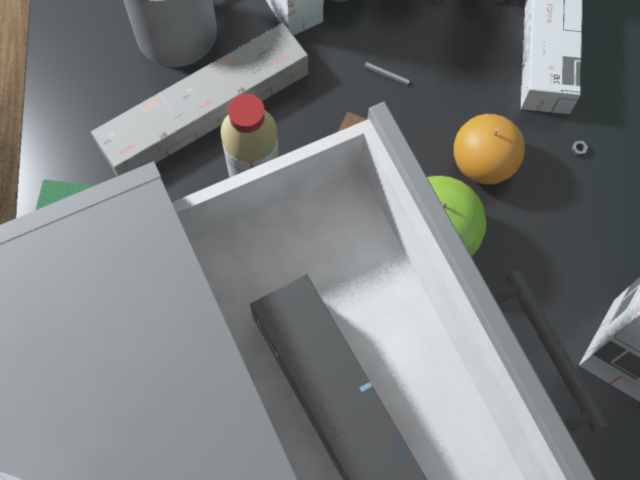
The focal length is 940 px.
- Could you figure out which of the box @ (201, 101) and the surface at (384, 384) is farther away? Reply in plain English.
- That would be the box @ (201, 101).
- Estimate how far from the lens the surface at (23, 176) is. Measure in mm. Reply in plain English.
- 893 mm or so.
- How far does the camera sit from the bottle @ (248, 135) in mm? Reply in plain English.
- That's 790 mm.
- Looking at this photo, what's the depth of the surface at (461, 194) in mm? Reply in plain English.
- Somewhere near 812 mm.
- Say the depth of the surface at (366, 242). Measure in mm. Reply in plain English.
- 671 mm from the camera.
